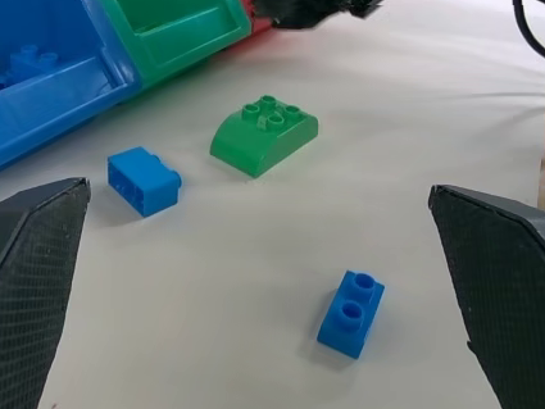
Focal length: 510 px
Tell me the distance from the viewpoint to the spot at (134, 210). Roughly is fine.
9 inches

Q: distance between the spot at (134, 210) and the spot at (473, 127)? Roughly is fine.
9 inches

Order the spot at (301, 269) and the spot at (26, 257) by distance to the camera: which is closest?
the spot at (26, 257)

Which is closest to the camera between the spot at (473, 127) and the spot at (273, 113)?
the spot at (273, 113)

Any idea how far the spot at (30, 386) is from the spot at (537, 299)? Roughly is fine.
3 inches

